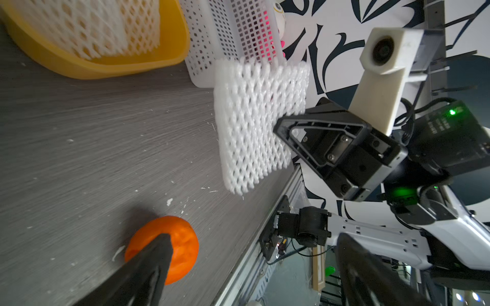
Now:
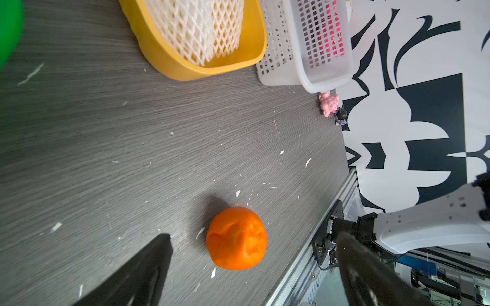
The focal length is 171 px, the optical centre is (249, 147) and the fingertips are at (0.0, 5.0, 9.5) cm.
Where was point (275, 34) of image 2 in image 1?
[199, 35]
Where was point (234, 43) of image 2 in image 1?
[155, 40]
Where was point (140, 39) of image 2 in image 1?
[8, 26]
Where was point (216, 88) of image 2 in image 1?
[136, 89]
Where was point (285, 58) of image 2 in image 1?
[211, 60]
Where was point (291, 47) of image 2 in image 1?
[213, 50]
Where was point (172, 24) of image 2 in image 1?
[45, 10]
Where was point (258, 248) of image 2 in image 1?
[185, 257]
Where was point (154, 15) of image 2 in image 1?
out of view
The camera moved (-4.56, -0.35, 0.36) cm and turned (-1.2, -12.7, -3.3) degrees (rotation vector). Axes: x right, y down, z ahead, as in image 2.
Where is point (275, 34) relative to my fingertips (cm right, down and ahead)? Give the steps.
Match in image 1: (199, 35)
Lens distortion: small
Without the rotation = (199, 35) rotated by (1.2, 12.7, 3.3) degrees = (244, 32)
Shift in x = 244 − 275 = -31 px
Pixels from centre = 244 − 249 = -5 px
Depth = (focal length × move right − pixels from centre × move ahead) / shift = (171 × (-4.56) − (-5) × 0.36) / (-31) = (-779.76 − (-1.8)) / (-31) = -777.96 / (-31) = 25.1 cm
Right of the camera ≈ 3.8 cm
Down from the camera ≈ -15.5 cm
Offset = (right, down, depth) − fingertips = (3.8, -15.5, 25.1) − (0.0, 5.0, 9.5) = (3.8, -20.5, 15.6) cm
Between the fingers? no
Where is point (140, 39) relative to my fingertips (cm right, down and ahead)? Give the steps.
Match in image 1: (8, 26)
Lens distortion: small
Without the rotation = (8, 26) rotated by (1.2, 12.7, 3.3) degrees = (98, 38)
Shift in x = 98 − 140 = -42 px
Pixels from centre = 98 − 249 = -151 px
Depth = (focal length × move right − pixels from centre × move ahead) / shift = (171 × (-4.56) − (-151) × 0.36) / (-42) = (-779.76 − (-54.36)) / (-42) = -725.4 / (-42) = 17.3 cm
Right of the camera ≈ -11.0 cm
Down from the camera ≈ -10.3 cm
Offset = (right, down, depth) − fingertips = (-11.0, -10.3, 17.3) − (0.0, 5.0, 9.5) = (-11.0, -15.3, 7.8) cm
Between the fingers? no
